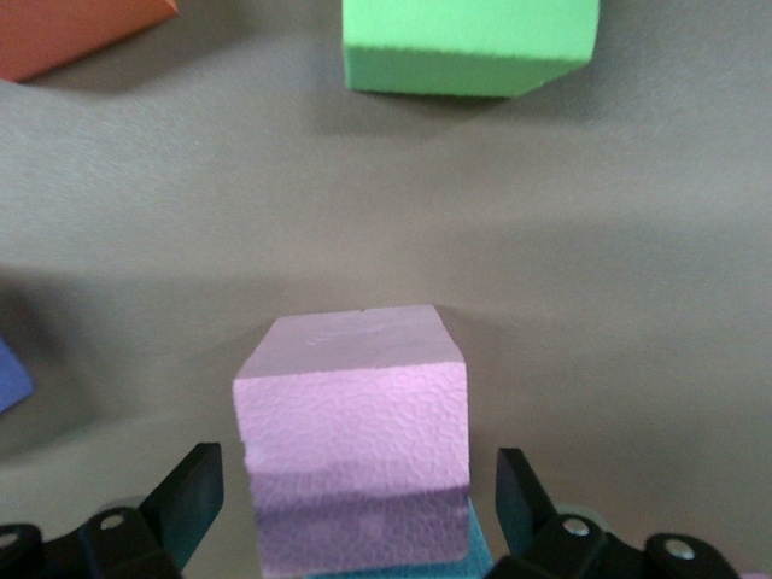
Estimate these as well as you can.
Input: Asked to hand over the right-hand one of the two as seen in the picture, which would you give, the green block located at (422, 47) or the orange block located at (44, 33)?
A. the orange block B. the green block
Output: B
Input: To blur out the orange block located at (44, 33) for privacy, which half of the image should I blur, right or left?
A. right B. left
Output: B
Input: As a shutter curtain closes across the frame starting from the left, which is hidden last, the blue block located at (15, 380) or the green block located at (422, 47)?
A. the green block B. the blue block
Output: A
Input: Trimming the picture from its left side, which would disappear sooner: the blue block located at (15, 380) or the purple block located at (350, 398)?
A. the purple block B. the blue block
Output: B
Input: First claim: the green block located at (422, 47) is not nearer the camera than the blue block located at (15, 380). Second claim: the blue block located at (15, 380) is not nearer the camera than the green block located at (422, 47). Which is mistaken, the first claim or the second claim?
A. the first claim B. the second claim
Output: A
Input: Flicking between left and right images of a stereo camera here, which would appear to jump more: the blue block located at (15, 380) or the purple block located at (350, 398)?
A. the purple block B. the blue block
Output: A
